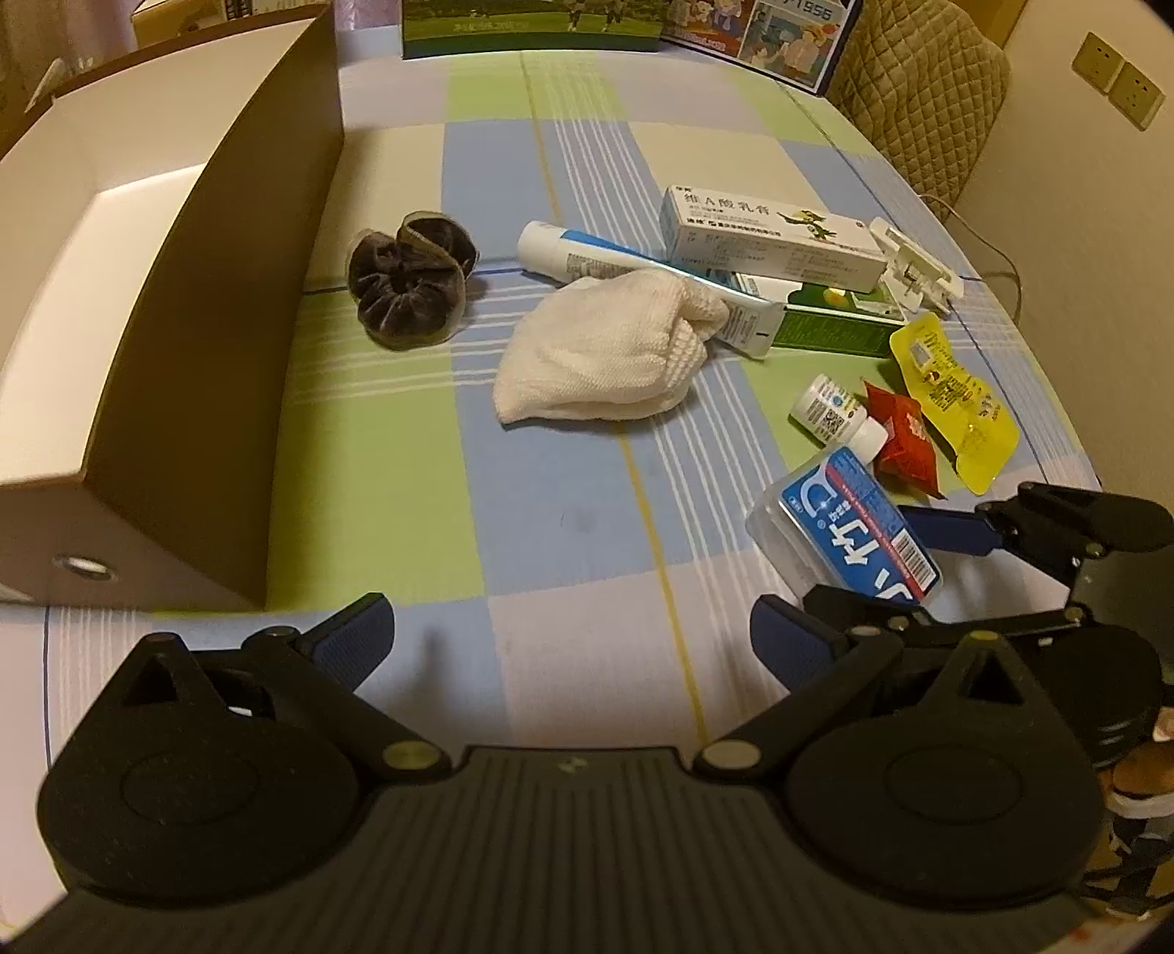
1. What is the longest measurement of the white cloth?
81 mm
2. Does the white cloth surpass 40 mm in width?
Yes
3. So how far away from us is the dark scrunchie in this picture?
228 mm
